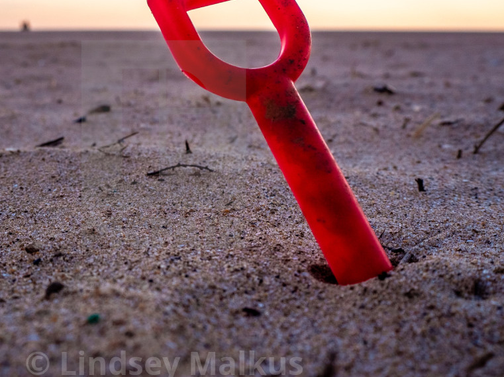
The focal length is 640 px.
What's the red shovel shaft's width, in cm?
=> 2.5 centimetres
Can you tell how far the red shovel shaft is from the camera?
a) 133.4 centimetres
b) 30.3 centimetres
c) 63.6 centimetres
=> b
